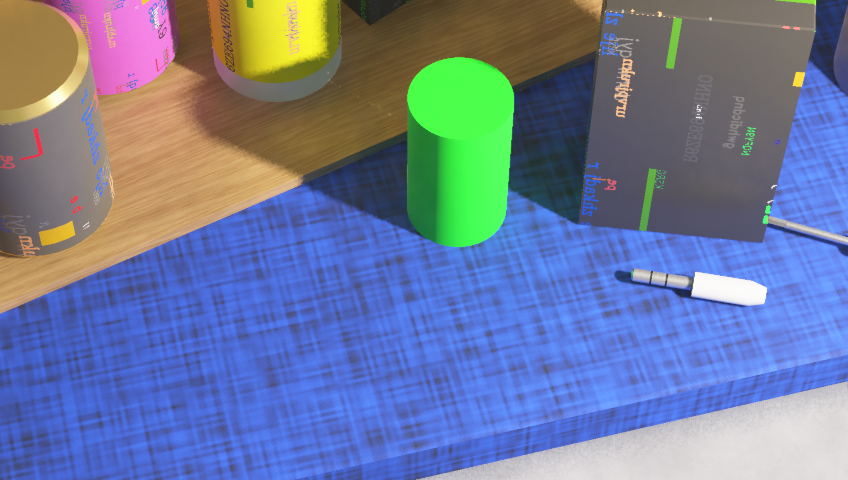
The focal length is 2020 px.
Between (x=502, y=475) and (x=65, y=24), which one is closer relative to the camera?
(x=65, y=24)

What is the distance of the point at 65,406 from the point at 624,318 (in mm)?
267

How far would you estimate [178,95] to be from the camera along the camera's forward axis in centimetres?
103.7

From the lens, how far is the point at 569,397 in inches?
37.05

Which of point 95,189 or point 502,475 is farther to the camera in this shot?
point 502,475

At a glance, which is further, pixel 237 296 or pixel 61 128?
pixel 237 296

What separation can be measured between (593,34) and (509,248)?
0.468 ft

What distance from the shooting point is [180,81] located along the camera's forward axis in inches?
41.04

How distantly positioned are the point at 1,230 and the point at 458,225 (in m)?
0.218

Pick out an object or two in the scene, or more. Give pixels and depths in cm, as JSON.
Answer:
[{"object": "cylinder", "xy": [458, 151], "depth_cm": 93.0}]

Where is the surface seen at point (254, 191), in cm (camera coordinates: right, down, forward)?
(-8.4, -2.4, 100.1)

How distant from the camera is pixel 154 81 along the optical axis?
1.042m

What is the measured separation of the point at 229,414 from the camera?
3.064 feet

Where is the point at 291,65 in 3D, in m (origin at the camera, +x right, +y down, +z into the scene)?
(-0.067, -0.088, 1.014)

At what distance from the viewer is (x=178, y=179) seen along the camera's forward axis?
3.298 ft

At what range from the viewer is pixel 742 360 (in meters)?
0.954

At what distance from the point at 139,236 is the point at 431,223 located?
14.3 cm

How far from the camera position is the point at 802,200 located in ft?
3.313
